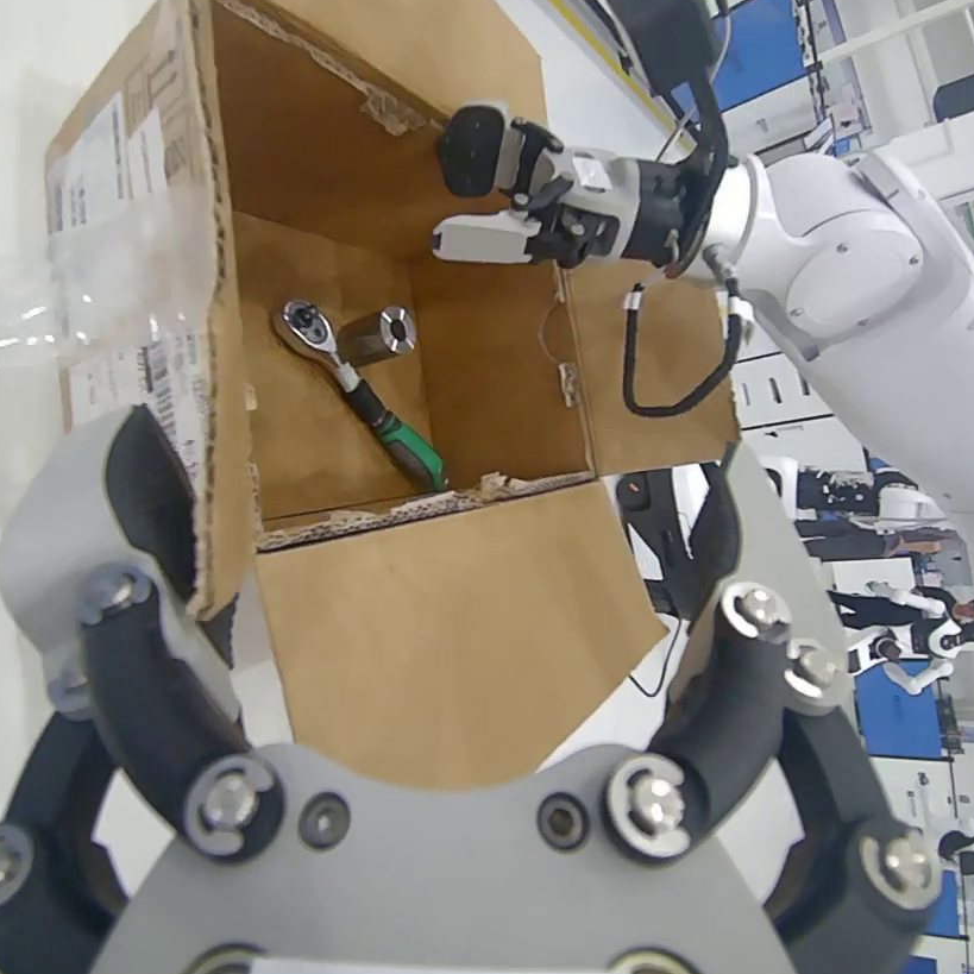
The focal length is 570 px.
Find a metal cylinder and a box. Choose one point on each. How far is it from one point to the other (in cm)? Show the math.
Metal cylinder: pixel (382, 335), depth ≈ 42.6 cm
Box: pixel (446, 636), depth ≈ 25.3 cm
Difference in the image plane ≈ 16.7 cm
Depth difference = 42.6 - 25.3 = 17.3 cm
Distance = √(difference in the image plane² + depth difference²) = √(16.7² + 17.3²) = 24.0 cm
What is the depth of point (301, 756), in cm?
6.4
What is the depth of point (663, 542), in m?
2.18
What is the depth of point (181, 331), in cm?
21.7
